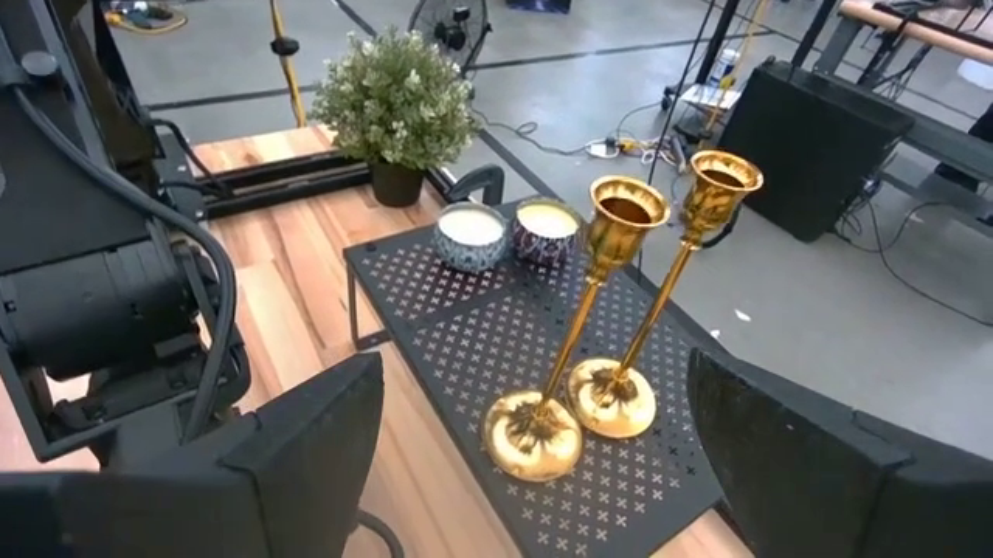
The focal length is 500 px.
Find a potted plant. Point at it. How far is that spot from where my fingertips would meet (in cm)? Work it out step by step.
Where the fingertips would meet: pixel (540, 367), depth ≈ 10.9 cm
Potted plant: pixel (391, 101), depth ≈ 56.9 cm
Ahead = object depth − fingertip depth = 56.9 − 10.9 = 46.0 cm
Right of the fingertips ≈ -12.4 cm
Down from the fingertips ≈ -22.3 cm
Straight-line distance = √(ahead² + right² + down²) = √(46.0² + (-12.4)² + (-22.3)²) = 52.6 cm
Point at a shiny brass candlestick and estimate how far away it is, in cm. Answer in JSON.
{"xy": [532, 433], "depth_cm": 32.3}
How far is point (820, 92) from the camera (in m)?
1.981
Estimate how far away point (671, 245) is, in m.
2.099
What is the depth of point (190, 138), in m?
2.193
